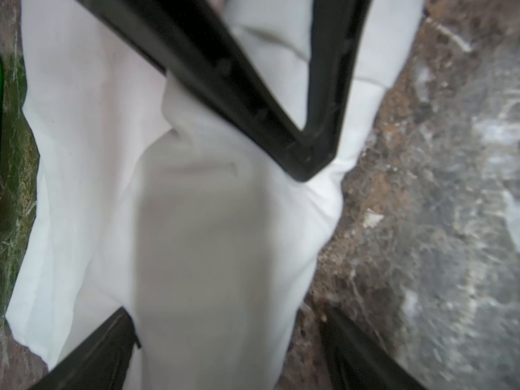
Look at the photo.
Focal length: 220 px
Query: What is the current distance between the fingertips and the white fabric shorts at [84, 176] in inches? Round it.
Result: 5
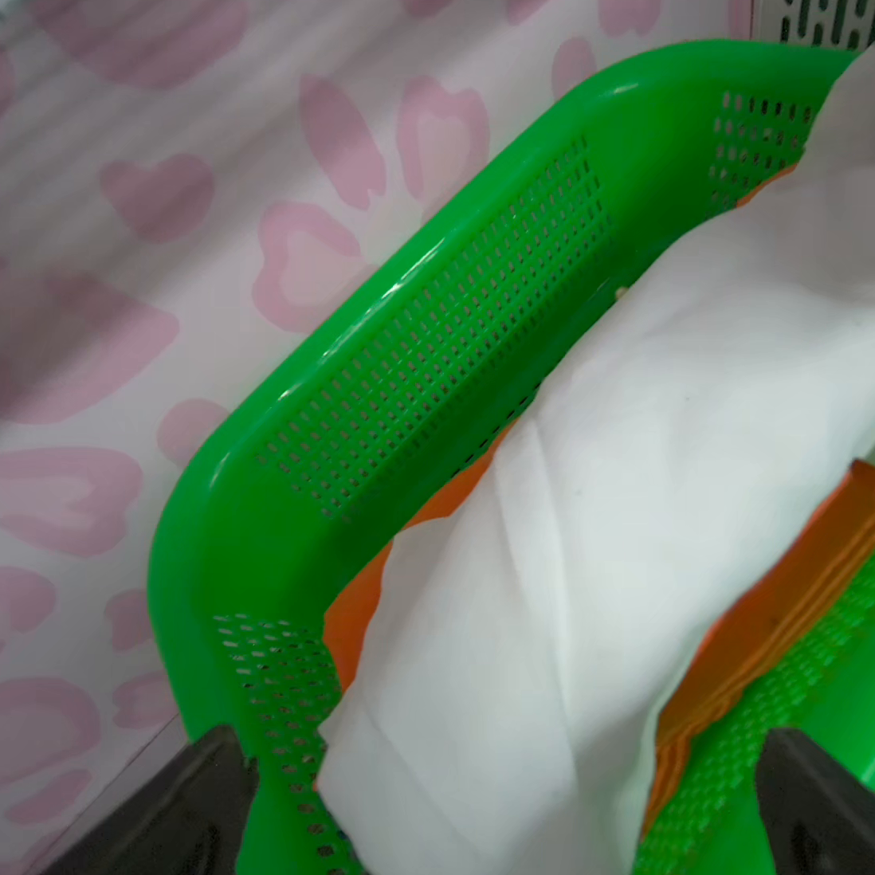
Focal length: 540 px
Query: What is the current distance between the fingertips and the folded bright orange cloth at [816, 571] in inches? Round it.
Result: 6
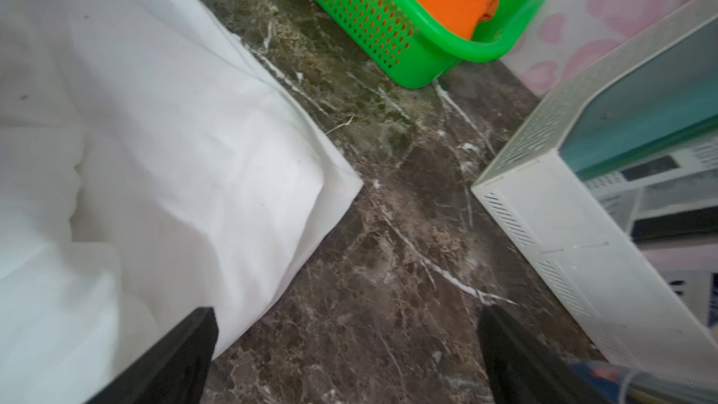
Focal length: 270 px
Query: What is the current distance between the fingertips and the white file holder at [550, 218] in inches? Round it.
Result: 9
